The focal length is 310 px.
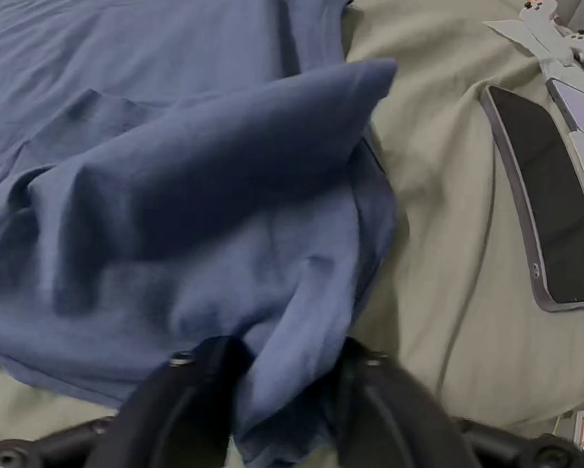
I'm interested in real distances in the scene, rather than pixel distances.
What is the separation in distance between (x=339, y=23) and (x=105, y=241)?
21.0cm

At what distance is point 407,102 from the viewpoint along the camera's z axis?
0.17 m

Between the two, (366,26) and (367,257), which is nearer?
(367,257)

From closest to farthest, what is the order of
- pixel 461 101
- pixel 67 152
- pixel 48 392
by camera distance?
pixel 48 392 → pixel 67 152 → pixel 461 101

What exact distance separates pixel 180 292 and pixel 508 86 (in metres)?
0.29

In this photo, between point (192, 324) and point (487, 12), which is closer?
point (192, 324)

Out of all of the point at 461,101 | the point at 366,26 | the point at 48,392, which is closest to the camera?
the point at 48,392

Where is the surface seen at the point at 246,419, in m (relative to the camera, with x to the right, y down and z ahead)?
(-0.014, 0.059, 0.088)

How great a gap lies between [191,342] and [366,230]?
0.08 m

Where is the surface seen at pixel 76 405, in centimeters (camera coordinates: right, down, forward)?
(-8.7, 7.3, 9.6)

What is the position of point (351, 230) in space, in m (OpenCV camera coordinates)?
(0.023, -0.001, 0.122)

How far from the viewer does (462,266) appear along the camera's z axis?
5.42 inches

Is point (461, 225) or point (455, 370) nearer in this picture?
point (455, 370)

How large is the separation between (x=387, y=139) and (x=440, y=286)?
82 millimetres

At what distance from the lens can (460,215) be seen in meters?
0.15

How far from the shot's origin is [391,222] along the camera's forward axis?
0.433ft

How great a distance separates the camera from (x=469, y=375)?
0.12 metres

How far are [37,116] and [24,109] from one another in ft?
0.06

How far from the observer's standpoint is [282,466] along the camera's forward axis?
95mm

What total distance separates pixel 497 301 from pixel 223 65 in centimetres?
20.5

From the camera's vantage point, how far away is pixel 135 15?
193 millimetres

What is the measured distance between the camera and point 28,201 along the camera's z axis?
112 mm

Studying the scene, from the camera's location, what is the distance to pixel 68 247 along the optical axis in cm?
10.5
